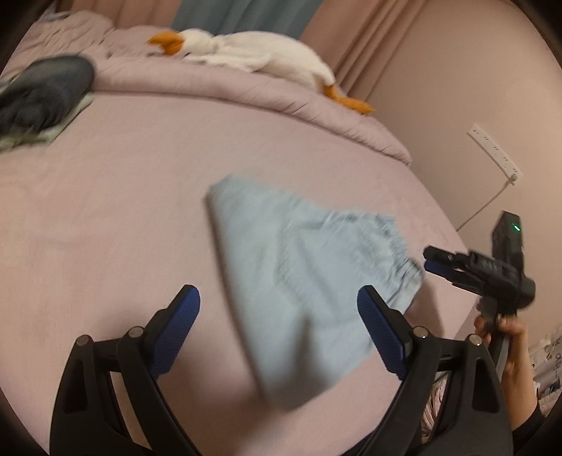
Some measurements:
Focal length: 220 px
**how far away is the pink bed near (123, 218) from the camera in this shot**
around 15.4 cm

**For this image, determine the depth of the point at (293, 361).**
around 13.9 cm

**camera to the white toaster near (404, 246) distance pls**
no white toaster visible

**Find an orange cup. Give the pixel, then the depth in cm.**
can't see any orange cup

